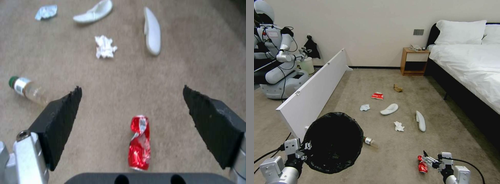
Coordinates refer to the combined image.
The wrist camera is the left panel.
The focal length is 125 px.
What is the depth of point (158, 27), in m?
0.655
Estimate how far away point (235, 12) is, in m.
0.751
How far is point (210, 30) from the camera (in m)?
0.681
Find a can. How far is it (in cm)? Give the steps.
Pixel: (139, 142)
Edge pixels: (130, 141), (150, 143)
Apparent size = √((150 - 130)² + (143 - 141)²) = 20 px
Physical size ≈ 5.8 cm
Distance from the camera = focal length · physical size / apparent size = 125 · 5.8 / 20 = 36.2 cm
